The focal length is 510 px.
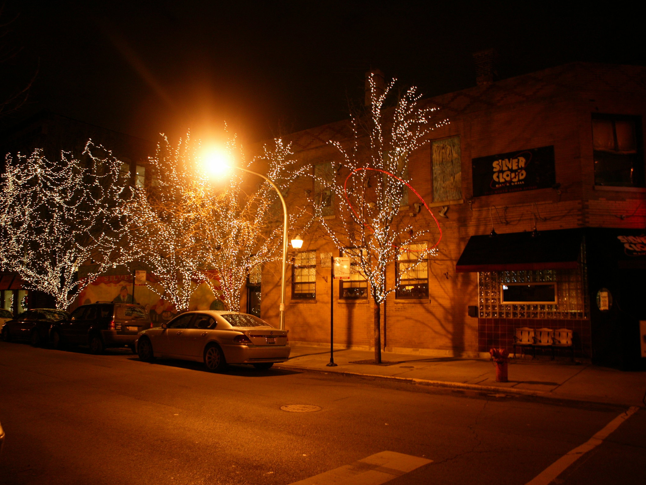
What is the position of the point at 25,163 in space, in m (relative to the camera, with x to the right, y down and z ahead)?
(-17.86, -4.76, 30.15)

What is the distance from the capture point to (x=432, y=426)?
24.1ft

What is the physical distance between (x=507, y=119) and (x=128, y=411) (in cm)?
1337

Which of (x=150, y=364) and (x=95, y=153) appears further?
(x=95, y=153)

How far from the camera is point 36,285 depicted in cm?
2911

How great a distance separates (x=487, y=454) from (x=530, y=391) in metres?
4.97

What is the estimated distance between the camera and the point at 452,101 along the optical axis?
55.3 feet

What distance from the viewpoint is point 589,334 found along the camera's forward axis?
1390cm

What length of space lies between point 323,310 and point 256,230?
387 cm

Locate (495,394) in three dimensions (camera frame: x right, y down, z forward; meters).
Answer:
(3.52, 3.09, 10.41)

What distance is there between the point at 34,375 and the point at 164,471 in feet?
25.7

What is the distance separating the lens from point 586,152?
14424 millimetres

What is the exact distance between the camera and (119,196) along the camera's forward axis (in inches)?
1290

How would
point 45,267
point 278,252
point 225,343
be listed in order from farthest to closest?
point 45,267 → point 278,252 → point 225,343

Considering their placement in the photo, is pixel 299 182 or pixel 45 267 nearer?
pixel 299 182

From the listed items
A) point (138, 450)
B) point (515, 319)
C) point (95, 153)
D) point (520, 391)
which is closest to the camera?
point (138, 450)

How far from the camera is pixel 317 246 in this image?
63.7 feet

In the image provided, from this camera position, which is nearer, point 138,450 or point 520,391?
point 138,450

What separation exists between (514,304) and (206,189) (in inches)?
438

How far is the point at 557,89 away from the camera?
14920mm

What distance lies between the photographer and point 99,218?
102 ft

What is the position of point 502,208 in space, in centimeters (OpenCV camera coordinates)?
(541, -102, 1547)

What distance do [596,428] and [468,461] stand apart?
2895mm
